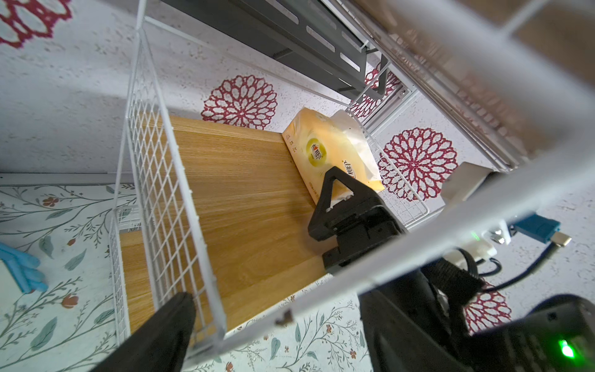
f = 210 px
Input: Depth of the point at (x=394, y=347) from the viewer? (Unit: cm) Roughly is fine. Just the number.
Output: 7
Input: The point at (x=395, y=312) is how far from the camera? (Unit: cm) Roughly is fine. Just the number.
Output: 7
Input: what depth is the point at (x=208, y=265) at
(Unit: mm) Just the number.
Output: 97
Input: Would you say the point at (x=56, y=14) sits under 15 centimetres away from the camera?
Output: nope
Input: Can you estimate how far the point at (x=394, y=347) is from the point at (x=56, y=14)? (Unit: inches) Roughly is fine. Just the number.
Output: 16
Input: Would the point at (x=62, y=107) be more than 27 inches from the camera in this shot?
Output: nope
